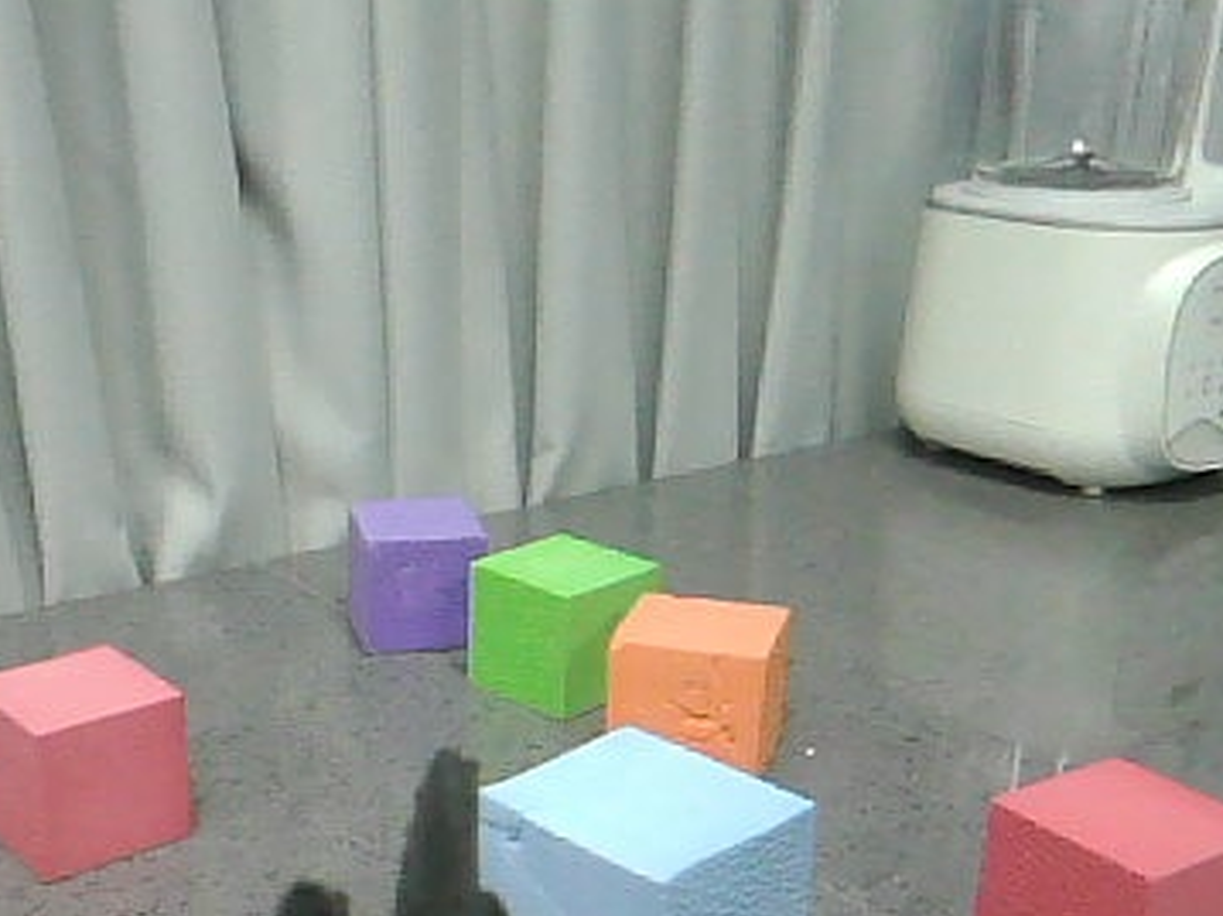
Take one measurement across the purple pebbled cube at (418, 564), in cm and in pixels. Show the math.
Real span: about 7.3 cm
Edge pixels: (418, 500), (418, 647)
Span in pixels = 647 - 500 = 147 px
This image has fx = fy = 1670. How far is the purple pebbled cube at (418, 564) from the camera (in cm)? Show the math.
Depth = focal length * real span / span in pixels = 1670 * 7.3 / 147 = 82.9 cm
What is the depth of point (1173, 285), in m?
0.968
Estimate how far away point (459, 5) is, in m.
0.885
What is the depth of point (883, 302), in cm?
115.4
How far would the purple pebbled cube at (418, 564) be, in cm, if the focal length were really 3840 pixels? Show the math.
Depth = focal length * real span / span in pixels = 3840 * 7.3 / 147 = 190.7 cm
